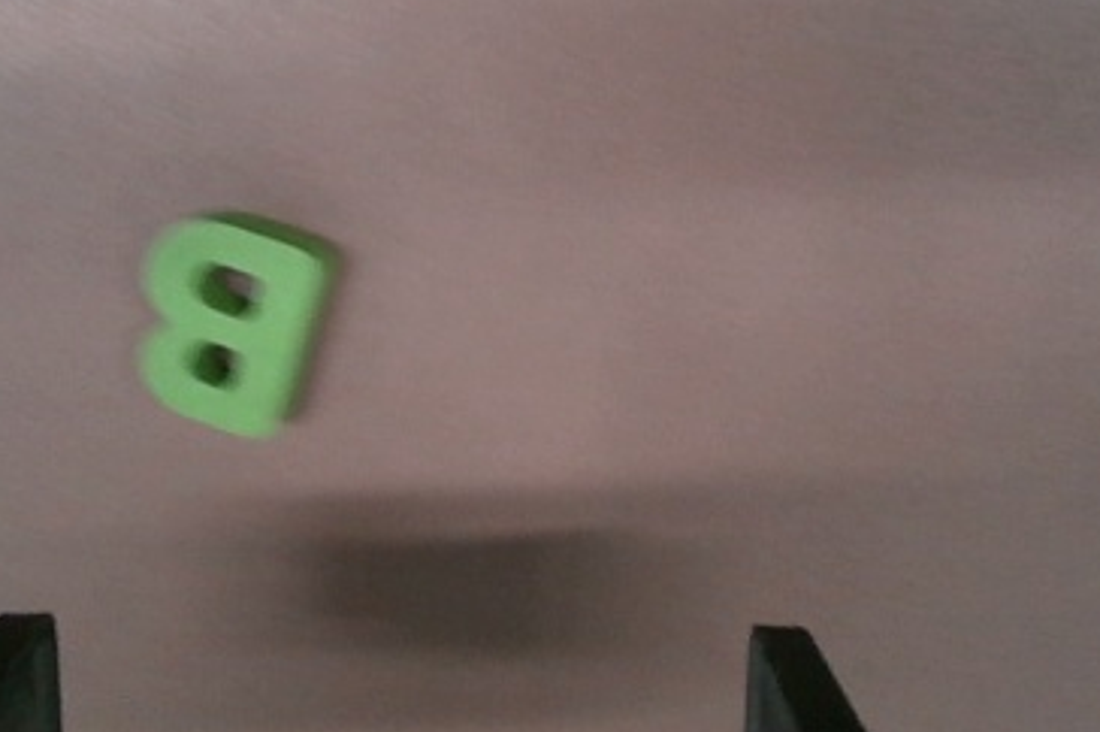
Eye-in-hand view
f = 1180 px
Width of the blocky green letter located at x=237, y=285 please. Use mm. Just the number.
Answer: 25
